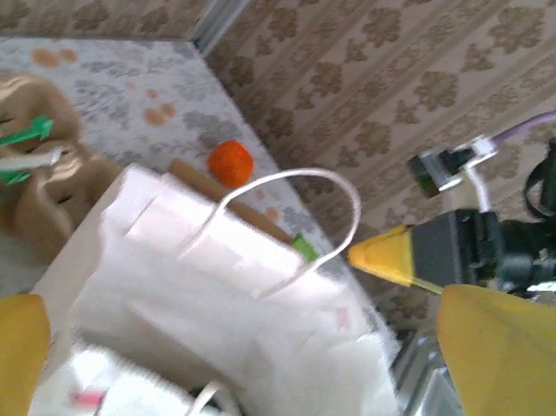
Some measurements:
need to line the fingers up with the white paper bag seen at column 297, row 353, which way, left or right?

right

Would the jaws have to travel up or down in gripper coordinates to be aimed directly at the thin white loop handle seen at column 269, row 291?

down

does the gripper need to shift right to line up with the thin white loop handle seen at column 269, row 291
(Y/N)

Y

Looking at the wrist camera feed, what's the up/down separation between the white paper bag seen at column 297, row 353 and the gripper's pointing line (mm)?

211 mm down

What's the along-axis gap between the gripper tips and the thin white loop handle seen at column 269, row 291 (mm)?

163 mm

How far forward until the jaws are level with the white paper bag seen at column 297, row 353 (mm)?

160 mm

